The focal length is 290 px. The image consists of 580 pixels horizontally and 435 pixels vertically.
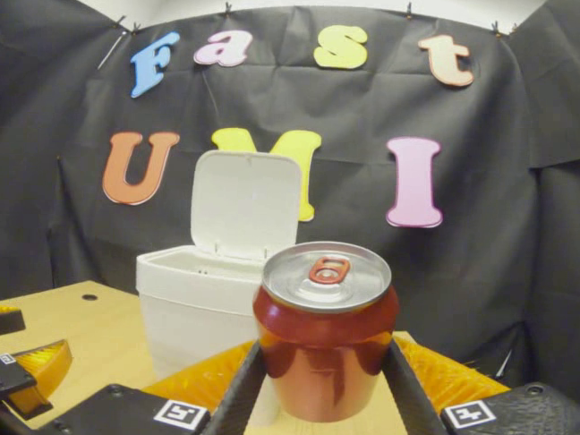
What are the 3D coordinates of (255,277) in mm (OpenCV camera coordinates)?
(-63, 122, 497)

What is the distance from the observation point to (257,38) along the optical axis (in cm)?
92.2

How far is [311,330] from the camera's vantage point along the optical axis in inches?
3.89

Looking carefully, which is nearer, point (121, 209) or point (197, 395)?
point (197, 395)

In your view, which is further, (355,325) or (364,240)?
(364,240)

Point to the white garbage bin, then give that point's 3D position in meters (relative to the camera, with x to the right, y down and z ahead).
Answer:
(199, 314), at (-0.113, 0.131, 0.314)

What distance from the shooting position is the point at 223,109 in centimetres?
91.3

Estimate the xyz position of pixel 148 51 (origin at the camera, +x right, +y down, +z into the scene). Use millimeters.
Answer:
(-692, -852, 979)

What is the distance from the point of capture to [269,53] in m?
0.911

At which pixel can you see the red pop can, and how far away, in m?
(324,332), 0.098 m

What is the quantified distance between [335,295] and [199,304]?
0.849ft

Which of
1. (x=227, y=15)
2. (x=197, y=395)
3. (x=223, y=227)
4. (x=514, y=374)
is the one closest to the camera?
(x=197, y=395)

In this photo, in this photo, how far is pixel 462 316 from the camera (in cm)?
72.5

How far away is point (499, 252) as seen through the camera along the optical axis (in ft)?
2.284

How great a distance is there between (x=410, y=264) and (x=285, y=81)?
0.803 m

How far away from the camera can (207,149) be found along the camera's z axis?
90.6cm

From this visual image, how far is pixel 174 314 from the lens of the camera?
0.318m

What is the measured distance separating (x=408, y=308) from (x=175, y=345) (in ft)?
2.279

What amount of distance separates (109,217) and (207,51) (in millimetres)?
821
